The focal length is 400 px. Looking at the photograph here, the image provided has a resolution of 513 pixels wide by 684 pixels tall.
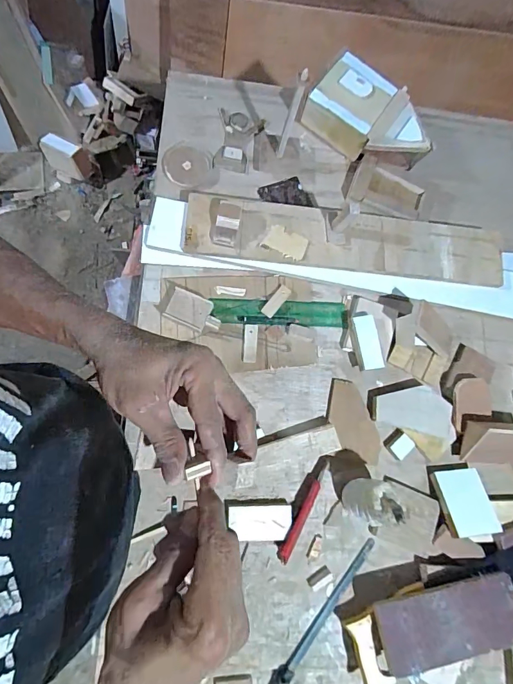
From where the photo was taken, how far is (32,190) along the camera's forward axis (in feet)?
4.494

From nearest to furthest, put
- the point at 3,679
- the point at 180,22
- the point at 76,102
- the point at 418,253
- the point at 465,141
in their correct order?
1. the point at 3,679
2. the point at 418,253
3. the point at 465,141
4. the point at 180,22
5. the point at 76,102

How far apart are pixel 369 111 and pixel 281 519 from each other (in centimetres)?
74.7

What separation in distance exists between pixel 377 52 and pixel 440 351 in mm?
1012

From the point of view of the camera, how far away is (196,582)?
0.235 meters

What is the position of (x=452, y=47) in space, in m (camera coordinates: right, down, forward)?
(0.590, -0.898, 1.207)

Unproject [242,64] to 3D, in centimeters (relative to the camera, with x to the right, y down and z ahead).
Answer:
(-4.6, -80.6, 111.8)

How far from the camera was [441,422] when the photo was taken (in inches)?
27.66

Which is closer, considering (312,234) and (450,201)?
(312,234)

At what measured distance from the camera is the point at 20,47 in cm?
112.7

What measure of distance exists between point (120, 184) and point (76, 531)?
4.594ft

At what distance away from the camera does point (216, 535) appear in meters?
0.246

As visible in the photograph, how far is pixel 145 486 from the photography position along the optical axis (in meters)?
0.637

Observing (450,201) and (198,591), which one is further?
(450,201)

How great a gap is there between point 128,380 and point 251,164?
2.071 feet

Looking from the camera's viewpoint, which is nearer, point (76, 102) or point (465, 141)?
point (465, 141)

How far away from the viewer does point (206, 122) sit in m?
0.784

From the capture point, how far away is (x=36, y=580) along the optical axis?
264 millimetres

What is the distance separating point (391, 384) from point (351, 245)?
0.263 m

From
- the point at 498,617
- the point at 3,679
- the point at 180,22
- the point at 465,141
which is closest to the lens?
the point at 3,679

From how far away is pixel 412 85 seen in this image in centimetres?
128.1

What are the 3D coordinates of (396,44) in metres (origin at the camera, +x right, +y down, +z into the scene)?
(0.416, -0.899, 1.186)

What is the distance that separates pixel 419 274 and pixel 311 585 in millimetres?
566
